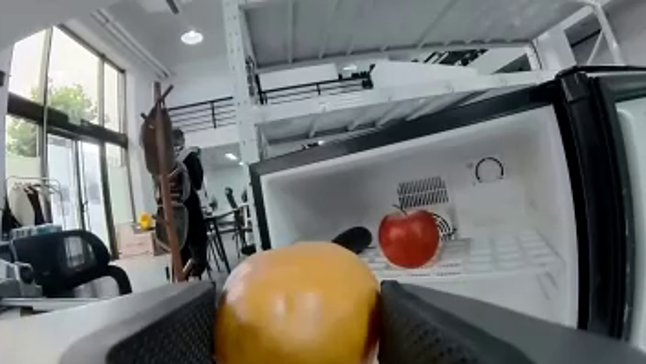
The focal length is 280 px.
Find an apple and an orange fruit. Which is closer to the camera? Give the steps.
Apple: at (407, 240), depth ≈ 31.7 cm
Orange fruit: at (295, 321), depth ≈ 8.1 cm
Depths: 8.1 < 31.7
Answer: orange fruit
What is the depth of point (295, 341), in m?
0.078
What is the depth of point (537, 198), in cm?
30.1
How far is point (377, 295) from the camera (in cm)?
9.5
